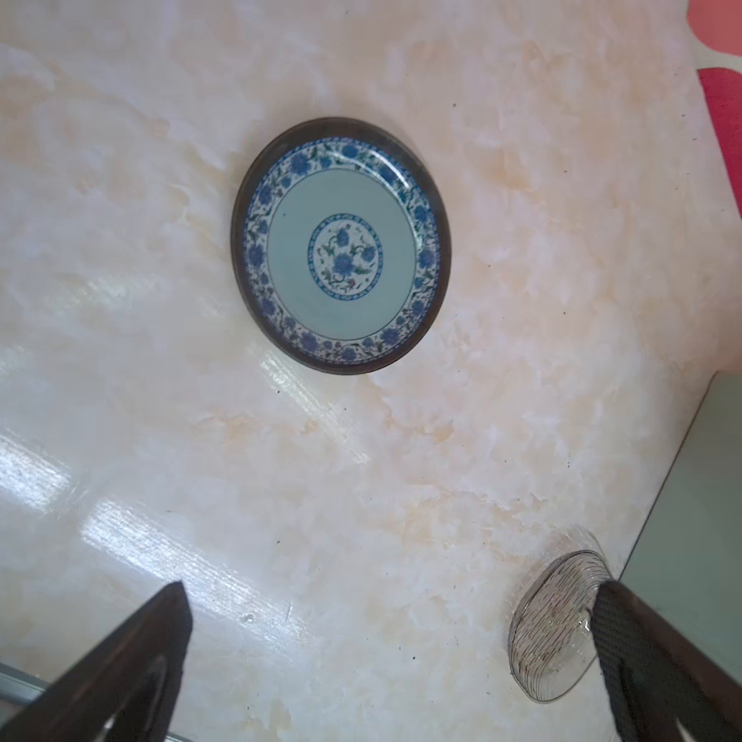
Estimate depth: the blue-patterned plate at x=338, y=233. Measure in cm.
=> Around 28.1 cm.
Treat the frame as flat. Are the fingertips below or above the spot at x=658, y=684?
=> Above.
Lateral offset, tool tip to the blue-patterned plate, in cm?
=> Left 3.4 cm.
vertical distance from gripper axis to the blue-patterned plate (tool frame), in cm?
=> Up 3.5 cm.
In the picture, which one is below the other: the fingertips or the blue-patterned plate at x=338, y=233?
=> The fingertips.
